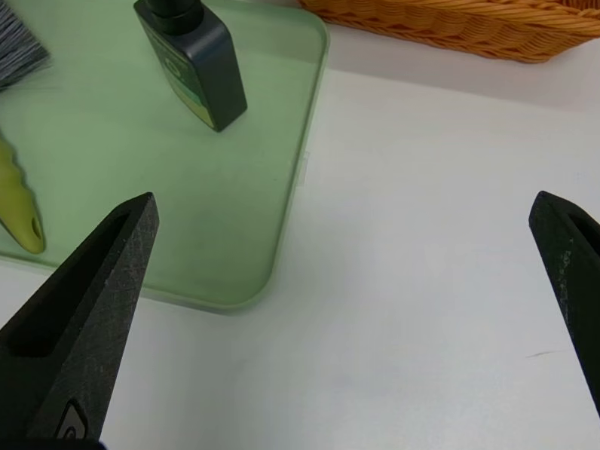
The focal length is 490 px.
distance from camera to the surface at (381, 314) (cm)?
Roughly 35.5 centimetres.
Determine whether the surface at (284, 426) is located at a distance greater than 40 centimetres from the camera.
No.
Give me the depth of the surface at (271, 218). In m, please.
Roughly 0.380 metres.
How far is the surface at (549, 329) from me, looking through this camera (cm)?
Roughly 34.9 centimetres.
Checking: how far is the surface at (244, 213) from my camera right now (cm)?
Roughly 38.1 centimetres.
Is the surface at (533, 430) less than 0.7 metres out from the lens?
Yes.
